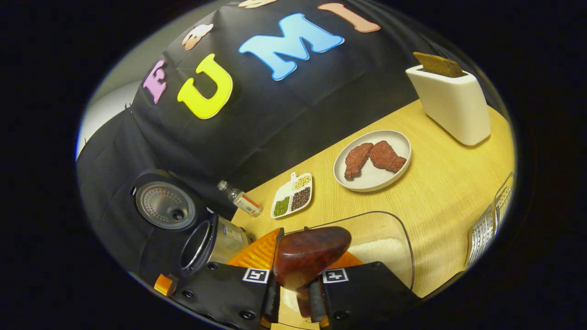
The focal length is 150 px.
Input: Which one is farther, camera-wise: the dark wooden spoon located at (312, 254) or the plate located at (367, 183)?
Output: the plate
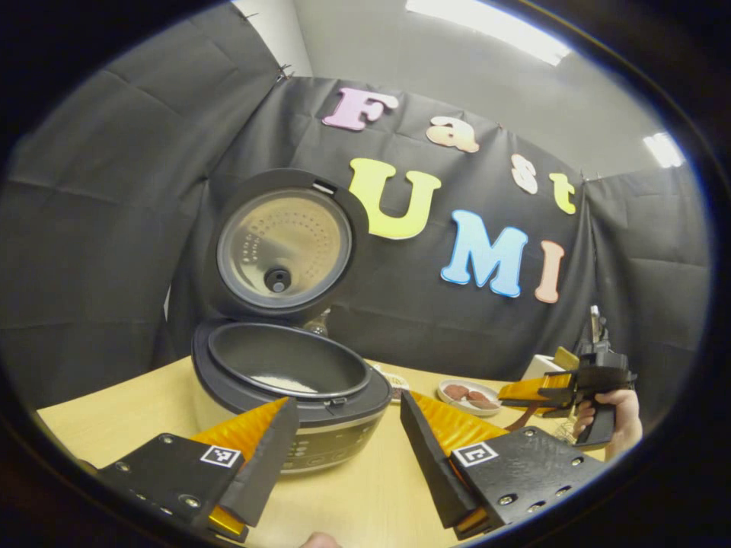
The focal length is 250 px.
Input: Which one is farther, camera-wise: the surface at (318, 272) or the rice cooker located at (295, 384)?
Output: the surface at (318, 272)
